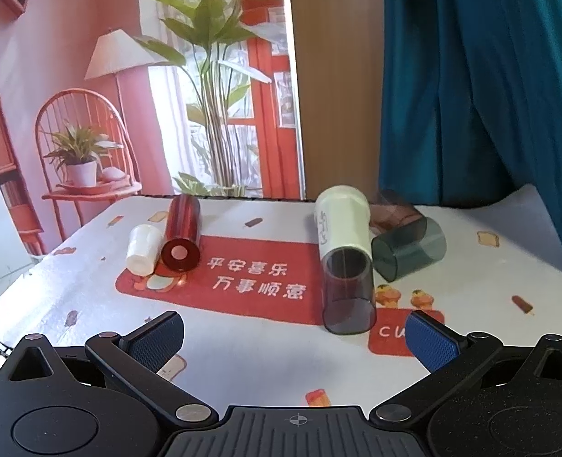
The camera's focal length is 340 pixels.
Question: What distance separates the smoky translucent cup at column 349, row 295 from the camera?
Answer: 35.5 centimeters

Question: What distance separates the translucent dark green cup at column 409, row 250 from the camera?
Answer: 43.0 centimeters

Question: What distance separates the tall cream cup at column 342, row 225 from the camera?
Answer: 45.9 centimeters

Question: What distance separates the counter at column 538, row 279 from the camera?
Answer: 39.6 centimeters

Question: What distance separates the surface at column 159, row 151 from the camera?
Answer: 92.8 centimeters

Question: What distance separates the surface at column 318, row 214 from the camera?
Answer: 51.4 centimeters

